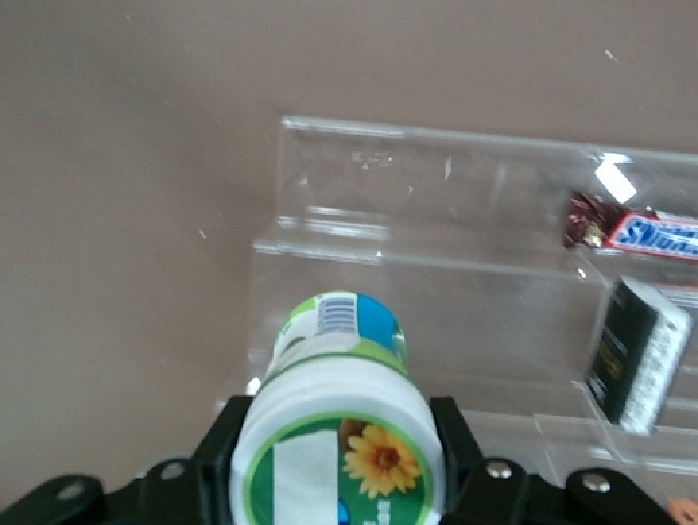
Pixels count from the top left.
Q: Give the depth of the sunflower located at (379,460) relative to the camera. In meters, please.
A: About 0.123 meters from the camera.
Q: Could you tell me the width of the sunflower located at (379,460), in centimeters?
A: Roughly 1.3 centimeters.
